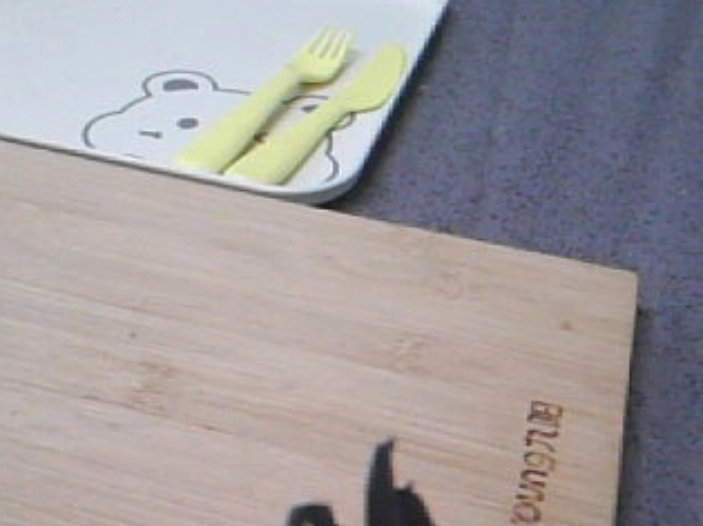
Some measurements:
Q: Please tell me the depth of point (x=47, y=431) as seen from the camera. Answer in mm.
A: 319
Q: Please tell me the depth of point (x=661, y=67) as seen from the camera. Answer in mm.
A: 608
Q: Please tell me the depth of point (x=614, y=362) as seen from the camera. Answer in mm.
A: 363
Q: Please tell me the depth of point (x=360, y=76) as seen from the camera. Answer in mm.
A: 551
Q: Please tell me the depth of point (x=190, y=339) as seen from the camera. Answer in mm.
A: 358
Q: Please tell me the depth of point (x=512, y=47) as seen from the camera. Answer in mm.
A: 615
